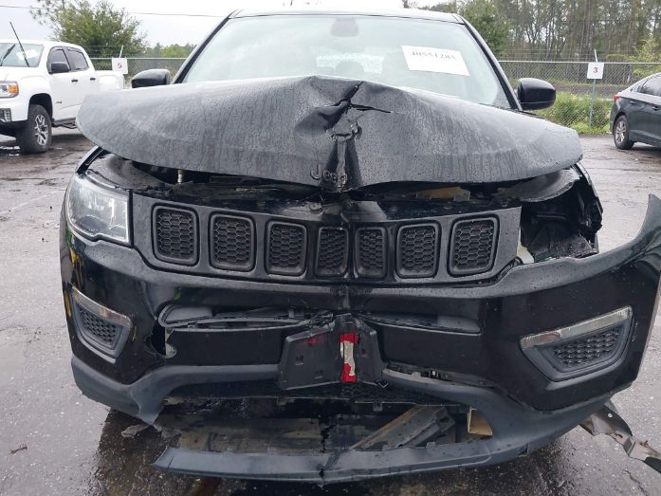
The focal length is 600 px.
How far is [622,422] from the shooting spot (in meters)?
2.03

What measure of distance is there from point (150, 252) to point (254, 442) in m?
0.68

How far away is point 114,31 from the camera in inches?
1205

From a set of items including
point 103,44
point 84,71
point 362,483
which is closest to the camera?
point 362,483

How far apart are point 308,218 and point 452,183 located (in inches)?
17.0

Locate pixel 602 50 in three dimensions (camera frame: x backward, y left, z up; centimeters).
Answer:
(-4539, -2113, 1531)

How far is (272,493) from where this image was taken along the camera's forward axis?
219 cm

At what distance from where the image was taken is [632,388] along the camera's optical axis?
295cm

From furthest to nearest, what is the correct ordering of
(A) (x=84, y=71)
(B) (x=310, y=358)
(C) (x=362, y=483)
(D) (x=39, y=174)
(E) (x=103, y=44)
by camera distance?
1. (E) (x=103, y=44)
2. (A) (x=84, y=71)
3. (D) (x=39, y=174)
4. (C) (x=362, y=483)
5. (B) (x=310, y=358)

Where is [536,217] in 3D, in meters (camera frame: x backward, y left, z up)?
(-2.08, -0.72, 0.11)

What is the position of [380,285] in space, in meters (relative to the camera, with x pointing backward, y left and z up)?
(-1.74, -0.15, -0.11)

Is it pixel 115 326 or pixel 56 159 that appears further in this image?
pixel 56 159

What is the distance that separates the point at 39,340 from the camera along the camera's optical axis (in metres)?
3.45

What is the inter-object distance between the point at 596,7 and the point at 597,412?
53.5 metres

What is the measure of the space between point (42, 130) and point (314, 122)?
10.4m

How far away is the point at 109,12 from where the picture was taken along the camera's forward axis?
30712mm

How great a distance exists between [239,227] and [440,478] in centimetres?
128

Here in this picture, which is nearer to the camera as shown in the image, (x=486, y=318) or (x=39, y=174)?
(x=486, y=318)

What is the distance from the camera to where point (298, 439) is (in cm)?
190

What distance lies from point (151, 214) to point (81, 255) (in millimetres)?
320

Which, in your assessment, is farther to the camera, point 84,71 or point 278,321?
point 84,71

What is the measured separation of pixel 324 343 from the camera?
1.72 metres

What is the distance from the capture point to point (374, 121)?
1.74m
